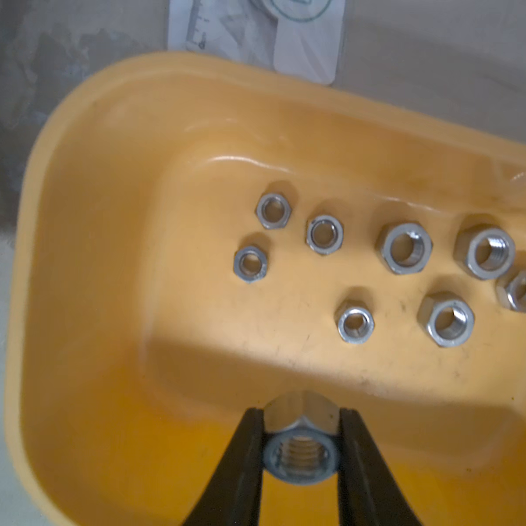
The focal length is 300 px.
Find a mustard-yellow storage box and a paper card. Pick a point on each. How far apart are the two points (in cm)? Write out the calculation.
Mustard-yellow storage box: at (90, 319), depth ≈ 12.4 cm
Paper card: at (260, 36), depth ≈ 13.9 cm
Difference in the image plane ≈ 14.0 cm
Depth difference = 13.9 − 12.4 = 1.5 cm
Straight-line distance = √(difference in the image plane² + depth difference²) = √(14.0² + 1.5²) = 14.1 cm
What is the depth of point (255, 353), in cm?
16.7
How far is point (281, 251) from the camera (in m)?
0.159
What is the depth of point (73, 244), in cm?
10.6
